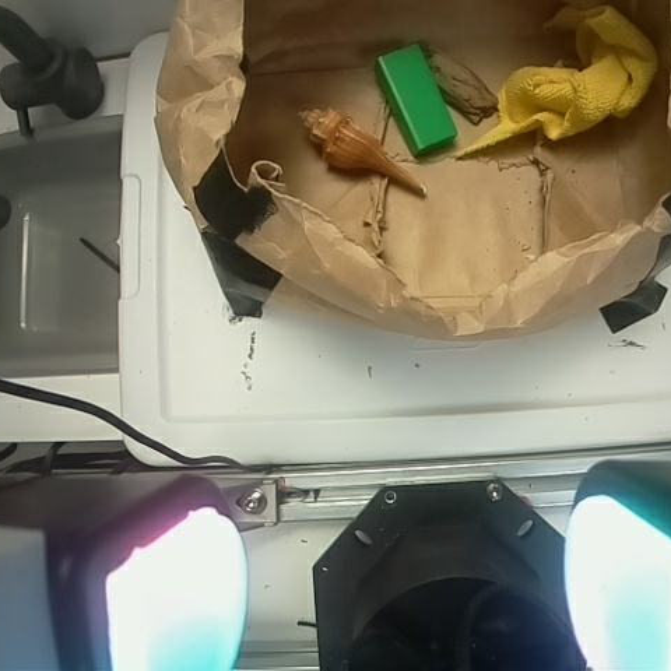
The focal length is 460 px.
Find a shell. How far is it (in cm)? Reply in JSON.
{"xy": [355, 147], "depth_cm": 26.4}
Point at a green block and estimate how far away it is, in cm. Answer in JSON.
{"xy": [415, 98], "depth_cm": 27.7}
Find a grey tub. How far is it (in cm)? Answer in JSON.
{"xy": [31, 267], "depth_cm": 38.2}
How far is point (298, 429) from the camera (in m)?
0.28
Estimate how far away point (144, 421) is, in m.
0.29
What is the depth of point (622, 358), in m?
0.28
